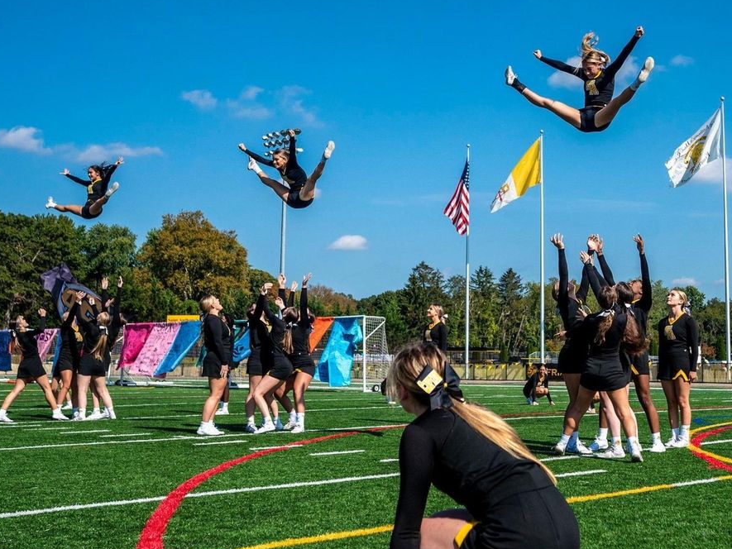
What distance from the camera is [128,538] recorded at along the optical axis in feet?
18.9

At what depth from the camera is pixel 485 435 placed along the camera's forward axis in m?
3.31

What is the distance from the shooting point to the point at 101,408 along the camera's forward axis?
19187 millimetres

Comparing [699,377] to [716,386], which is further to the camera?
[699,377]

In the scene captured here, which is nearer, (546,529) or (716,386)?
(546,529)

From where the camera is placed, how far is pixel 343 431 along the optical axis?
1344cm

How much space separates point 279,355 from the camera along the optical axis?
41.0 feet

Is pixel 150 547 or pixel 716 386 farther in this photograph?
pixel 716 386

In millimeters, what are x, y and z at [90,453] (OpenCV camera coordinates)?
(-3224, 2099, 10486)

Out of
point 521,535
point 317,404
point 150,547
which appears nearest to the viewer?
point 521,535

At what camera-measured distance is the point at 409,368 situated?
3.47 m

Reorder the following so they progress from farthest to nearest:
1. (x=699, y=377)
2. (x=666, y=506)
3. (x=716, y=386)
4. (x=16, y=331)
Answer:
1. (x=699, y=377)
2. (x=716, y=386)
3. (x=16, y=331)
4. (x=666, y=506)

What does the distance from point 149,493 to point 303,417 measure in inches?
221

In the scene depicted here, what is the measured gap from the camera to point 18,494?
24.7 feet

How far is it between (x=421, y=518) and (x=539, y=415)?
1415cm

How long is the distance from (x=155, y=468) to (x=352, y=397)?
15981 mm

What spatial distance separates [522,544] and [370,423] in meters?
11.9

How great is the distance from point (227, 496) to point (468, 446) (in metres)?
4.55

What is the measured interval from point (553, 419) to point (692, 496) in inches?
345

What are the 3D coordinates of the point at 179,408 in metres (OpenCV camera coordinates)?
(-4.08, 2.95, 19.56)

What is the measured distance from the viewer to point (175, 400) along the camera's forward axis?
23272mm

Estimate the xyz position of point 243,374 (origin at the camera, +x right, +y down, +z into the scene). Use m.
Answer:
(-4.92, 4.05, 35.80)

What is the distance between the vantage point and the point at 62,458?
10.0 meters
